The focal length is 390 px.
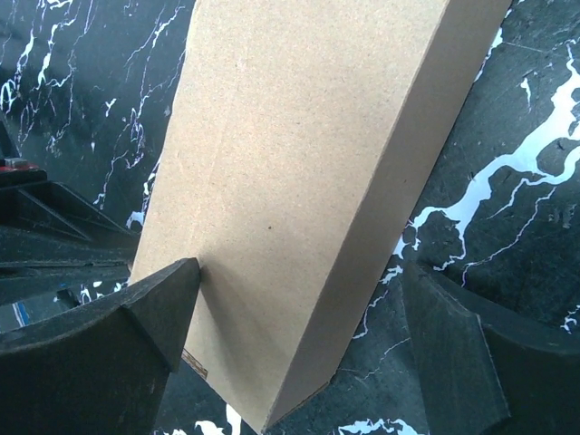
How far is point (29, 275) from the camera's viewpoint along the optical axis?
19.1 centimetres

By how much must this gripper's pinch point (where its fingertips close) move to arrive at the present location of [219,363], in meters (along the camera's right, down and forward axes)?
(-0.030, 0.036, 0.001)

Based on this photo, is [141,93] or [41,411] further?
[141,93]

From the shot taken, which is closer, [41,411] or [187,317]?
[41,411]

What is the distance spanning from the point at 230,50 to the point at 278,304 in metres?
0.09

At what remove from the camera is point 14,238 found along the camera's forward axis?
180 millimetres

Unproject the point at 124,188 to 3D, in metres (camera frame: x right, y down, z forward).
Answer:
(-0.111, -0.020, 0.274)

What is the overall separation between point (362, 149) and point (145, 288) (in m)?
0.07

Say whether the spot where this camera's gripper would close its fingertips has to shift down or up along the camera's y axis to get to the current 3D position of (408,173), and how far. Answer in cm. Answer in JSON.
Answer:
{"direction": "up", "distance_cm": 3.4}

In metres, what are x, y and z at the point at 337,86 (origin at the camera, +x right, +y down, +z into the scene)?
(0.014, -0.038, 0.114)

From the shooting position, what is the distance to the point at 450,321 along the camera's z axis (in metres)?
0.09

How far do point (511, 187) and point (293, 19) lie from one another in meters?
0.09

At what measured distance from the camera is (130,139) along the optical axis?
0.27m

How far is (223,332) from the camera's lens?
0.15 m

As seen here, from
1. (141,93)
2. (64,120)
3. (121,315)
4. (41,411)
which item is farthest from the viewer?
(64,120)

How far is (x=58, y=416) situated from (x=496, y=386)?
7.9cm

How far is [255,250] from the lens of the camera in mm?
136

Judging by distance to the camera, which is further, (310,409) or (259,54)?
(310,409)

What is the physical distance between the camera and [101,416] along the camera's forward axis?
3.32 inches

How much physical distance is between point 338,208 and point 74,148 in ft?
0.88

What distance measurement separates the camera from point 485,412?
0.07 m

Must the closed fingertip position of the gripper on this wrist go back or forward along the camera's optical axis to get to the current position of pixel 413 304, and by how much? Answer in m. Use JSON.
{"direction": "back", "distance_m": 0.021}

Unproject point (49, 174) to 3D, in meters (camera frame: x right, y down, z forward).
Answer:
(-0.198, -0.036, 0.338)

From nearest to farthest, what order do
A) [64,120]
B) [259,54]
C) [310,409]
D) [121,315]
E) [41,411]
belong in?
[41,411] → [121,315] → [259,54] → [310,409] → [64,120]

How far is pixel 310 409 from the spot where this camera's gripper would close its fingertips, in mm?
86

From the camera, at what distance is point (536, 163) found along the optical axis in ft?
0.42

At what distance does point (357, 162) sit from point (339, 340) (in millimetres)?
82
